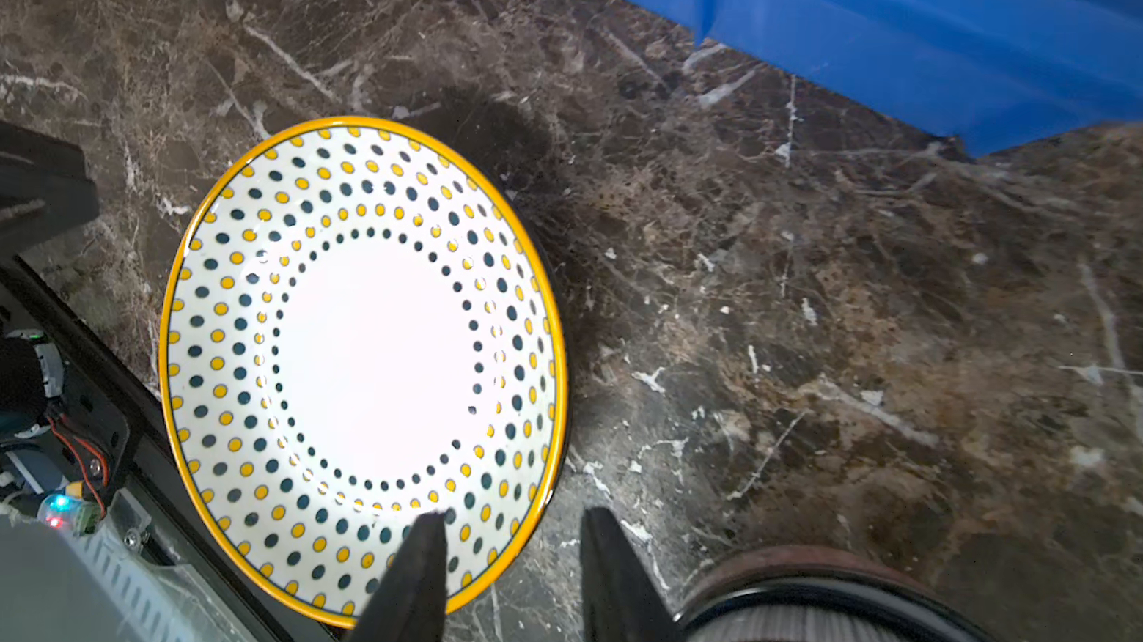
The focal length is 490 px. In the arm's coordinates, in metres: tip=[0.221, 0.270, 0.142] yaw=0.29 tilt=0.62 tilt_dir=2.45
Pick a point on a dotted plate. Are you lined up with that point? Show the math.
Dotted plate: pixel (361, 347)
Where the gripper would land if it went straight down: (620, 387)
Error right in the image: about -0.125 m
Error up in the image: about 0.013 m
Image right, in the arm's axes = (cos(yaw), sin(yaw)) = (cos(0.29), sin(0.29)) = (0.958, 0.286)
Image up, in the arm's axes = (-sin(yaw), cos(yaw)) = (-0.286, 0.958)
Move = error right * image right + error up * image up = -0.125 * (0.958, 0.286) + 0.013 * (-0.286, 0.958) = (-0.123, -0.023) m
Target = tip + move = (0.221, 0.270) + (-0.123, -0.023) = (0.098, 0.247) m
Distance to move = sqrt((-0.123)^2 + (-0.023)^2) = 0.125 m
Lined up (within 0.02 m)? 0.125 >= 0.02, so no
